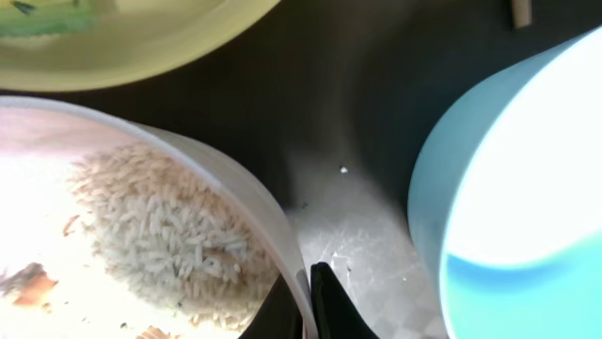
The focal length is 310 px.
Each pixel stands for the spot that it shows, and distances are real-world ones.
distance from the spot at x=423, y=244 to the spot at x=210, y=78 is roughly 87mm
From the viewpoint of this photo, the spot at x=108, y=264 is 111mm away.
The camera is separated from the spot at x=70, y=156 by 102mm.
